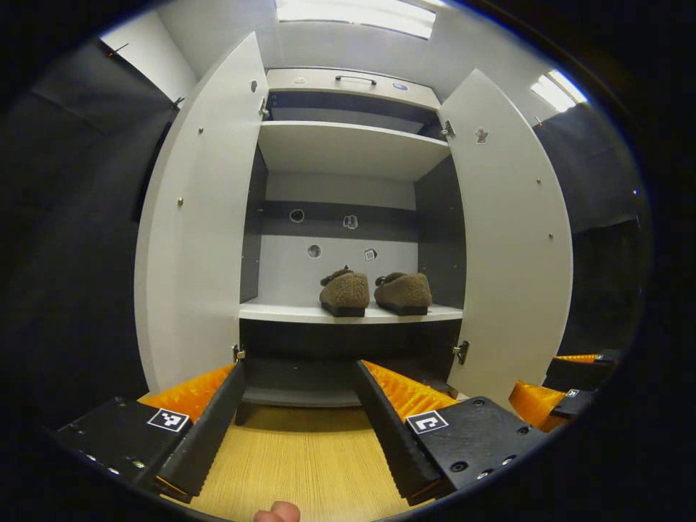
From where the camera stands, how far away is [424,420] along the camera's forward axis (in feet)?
0.227

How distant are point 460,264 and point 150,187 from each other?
55.0cm

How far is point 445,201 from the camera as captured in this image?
0.542m

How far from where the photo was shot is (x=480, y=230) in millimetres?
407

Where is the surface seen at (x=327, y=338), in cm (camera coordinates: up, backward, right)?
(-26.6, -66.0, -5.6)

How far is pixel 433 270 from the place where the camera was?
0.606 meters

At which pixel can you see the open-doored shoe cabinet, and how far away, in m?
[347, 148], 0.517 m

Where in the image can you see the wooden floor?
[296, 464]

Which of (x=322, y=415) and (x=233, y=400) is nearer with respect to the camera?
(x=233, y=400)

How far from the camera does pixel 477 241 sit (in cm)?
41.7

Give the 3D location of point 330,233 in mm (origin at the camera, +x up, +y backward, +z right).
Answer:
(93, -675, -51)

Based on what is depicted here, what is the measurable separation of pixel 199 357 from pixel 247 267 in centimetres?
31.6

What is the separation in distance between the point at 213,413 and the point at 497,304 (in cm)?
42.8

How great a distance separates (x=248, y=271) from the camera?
0.505 m

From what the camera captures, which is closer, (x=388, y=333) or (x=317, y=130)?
(x=317, y=130)

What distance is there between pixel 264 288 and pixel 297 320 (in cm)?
31.5

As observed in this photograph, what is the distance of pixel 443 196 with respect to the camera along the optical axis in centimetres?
54.9

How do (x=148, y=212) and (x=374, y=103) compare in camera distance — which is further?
(x=374, y=103)

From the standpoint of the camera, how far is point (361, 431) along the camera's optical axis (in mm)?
413
